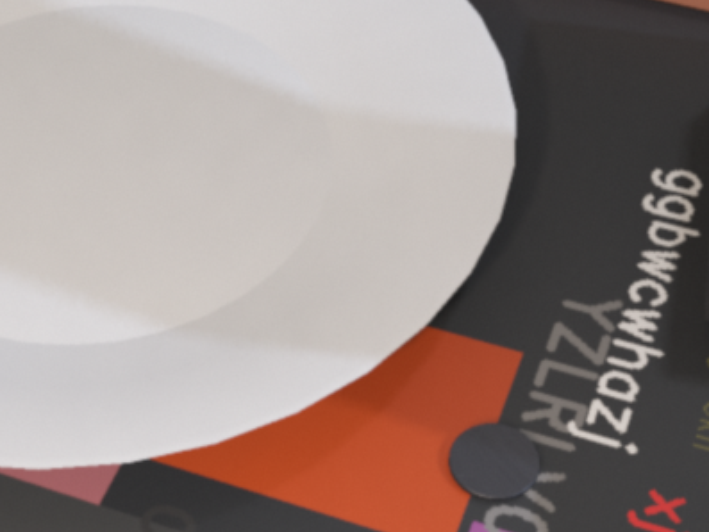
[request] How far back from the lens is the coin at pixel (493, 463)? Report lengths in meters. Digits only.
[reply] 0.429
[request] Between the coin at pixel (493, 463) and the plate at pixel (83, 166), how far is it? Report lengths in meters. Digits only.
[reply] 0.159
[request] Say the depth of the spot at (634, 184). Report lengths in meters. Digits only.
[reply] 0.499
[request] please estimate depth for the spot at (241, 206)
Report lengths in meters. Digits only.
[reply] 0.487
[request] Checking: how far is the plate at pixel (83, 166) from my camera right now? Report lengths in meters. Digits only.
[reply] 0.497
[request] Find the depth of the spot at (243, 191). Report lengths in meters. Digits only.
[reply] 0.491
